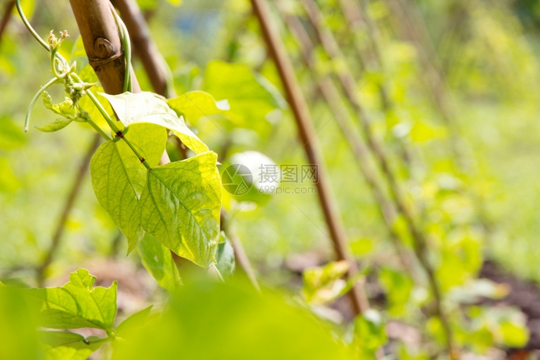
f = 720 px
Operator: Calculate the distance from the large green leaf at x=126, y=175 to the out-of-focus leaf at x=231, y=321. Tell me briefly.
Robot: About 18.3 cm, straight-line.
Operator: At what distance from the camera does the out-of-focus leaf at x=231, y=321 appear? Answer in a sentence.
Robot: It's 32.1 cm away.
